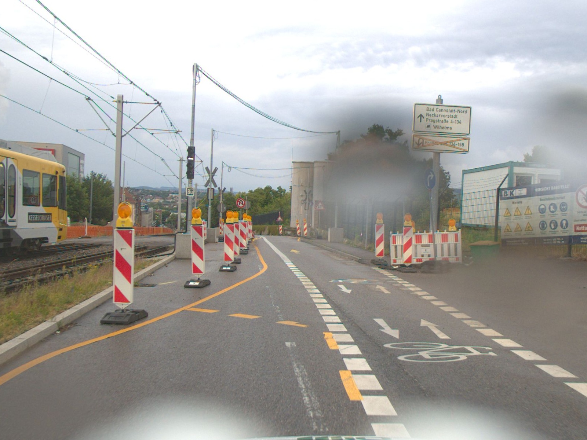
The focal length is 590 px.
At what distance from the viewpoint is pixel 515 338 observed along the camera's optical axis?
7.49m

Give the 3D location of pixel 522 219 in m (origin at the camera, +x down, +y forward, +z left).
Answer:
(-0.02, 17.50, -6.85)

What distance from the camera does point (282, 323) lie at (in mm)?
8400

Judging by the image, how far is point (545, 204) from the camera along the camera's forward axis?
55.2 ft

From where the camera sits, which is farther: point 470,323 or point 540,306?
point 540,306

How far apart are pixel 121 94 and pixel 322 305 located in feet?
78.3

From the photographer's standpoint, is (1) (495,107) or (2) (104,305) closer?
(2) (104,305)

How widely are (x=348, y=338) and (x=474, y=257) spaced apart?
1180 centimetres

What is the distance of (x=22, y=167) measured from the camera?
20168 mm

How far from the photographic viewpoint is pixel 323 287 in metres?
12.9

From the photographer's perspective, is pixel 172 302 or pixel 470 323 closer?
pixel 470 323

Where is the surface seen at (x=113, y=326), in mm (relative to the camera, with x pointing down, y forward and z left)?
(1375, 8155, 2450)

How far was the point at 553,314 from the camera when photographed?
929cm

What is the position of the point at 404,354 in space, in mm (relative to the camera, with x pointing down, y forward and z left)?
(1425, 6548, -1235)

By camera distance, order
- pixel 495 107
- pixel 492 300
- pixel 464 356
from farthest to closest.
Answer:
pixel 495 107 → pixel 492 300 → pixel 464 356

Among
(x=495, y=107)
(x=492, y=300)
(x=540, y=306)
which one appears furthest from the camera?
(x=495, y=107)

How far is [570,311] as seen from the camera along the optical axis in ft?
31.5

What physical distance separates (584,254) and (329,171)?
57650mm

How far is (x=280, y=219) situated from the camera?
3056 inches

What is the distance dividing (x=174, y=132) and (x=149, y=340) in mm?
24964

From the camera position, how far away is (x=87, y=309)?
30.1ft

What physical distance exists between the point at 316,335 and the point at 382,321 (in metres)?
1.50

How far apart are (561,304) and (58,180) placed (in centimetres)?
1932
